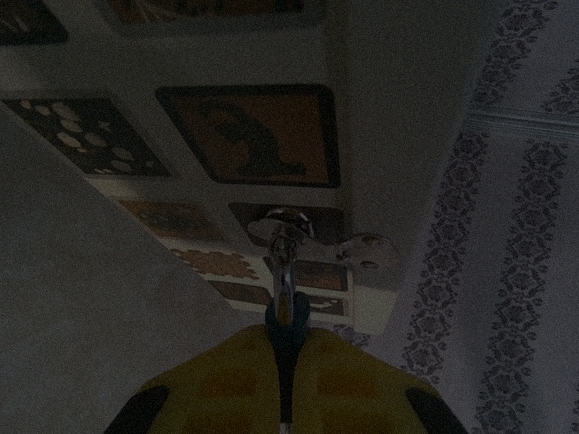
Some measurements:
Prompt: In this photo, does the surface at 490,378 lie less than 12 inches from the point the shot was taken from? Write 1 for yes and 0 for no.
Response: 0

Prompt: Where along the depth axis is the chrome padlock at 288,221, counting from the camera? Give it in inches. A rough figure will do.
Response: 3

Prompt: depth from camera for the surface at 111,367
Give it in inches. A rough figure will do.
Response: 6

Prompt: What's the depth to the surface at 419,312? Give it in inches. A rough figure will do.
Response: 26

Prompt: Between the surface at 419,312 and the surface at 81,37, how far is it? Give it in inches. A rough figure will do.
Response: 27

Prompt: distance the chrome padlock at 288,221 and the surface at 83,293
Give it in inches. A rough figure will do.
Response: 4

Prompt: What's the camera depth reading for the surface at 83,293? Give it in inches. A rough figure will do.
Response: 5

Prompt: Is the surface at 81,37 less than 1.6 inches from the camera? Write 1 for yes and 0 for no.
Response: 0

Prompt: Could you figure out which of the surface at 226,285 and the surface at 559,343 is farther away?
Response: surface at 559,343

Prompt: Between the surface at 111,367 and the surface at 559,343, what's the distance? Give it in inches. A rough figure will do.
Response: 28

